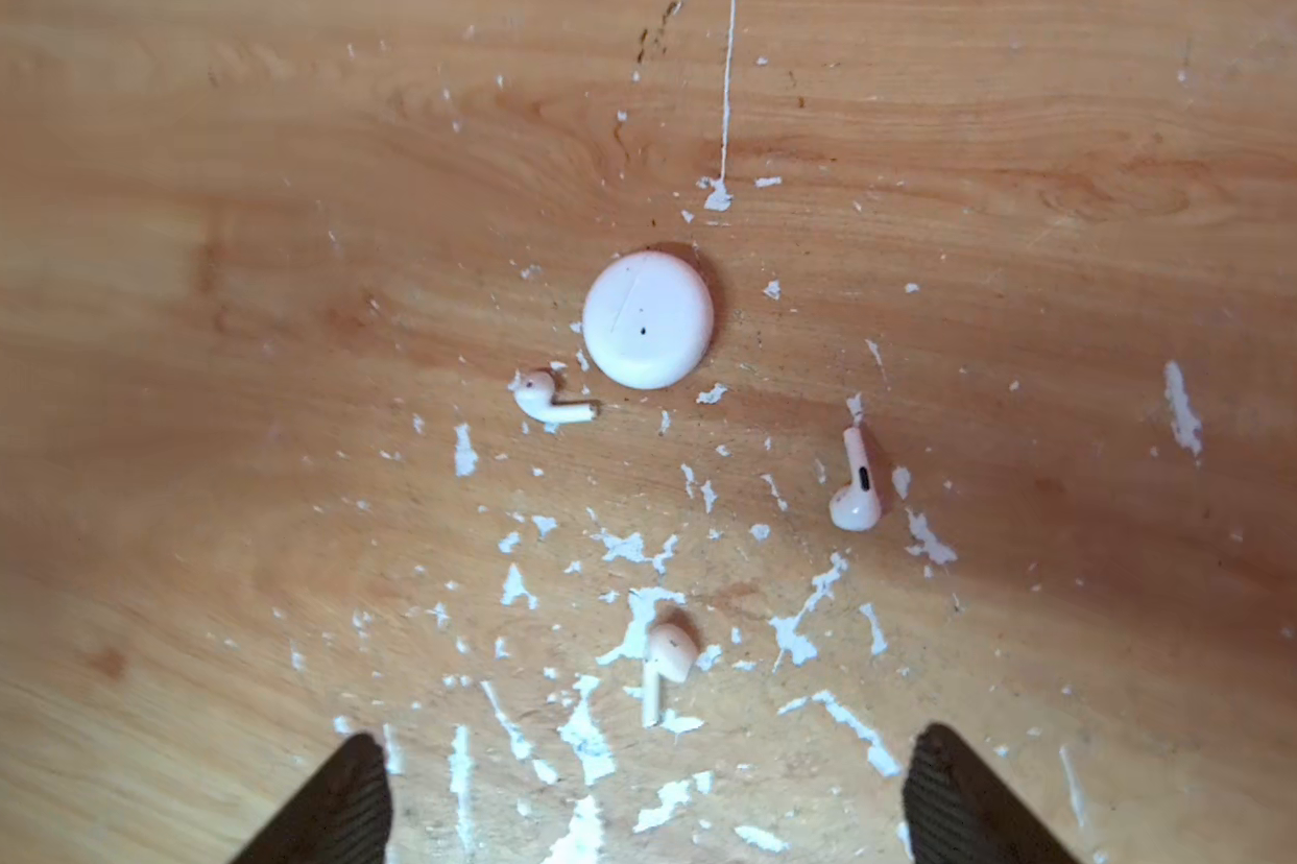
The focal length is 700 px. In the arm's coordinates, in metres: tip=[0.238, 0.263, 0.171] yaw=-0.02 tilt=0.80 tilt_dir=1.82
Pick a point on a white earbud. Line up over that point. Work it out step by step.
White earbud: pixel (853, 507)
Where the gripper would land: (768, 656)
Gap right in the image ≈ 0.032 m
Gap up in the image ≈ 0.045 m
Image right, in the arm's axes = (cos(yaw), sin(yaw)) = (cos(-0.02), sin(-0.02)) = (1.000, -0.020)
Image up, in the arm's axes = (-sin(yaw), cos(yaw)) = (0.020, 1.000)
Move = gap right · image right + gap up · image up = 0.032 · (1.000, -0.020) + 0.045 · (0.020, 1.000) = (0.033, 0.044) m
Goal = tip + move = (0.238, 0.263) + (0.033, 0.044) = (0.271, 0.307) m
Distance to move = √(0.033² + 0.044²) = 0.055 m
Lined up before the move (within 0.02 m)? 0.055 ≥ 0.02, so no
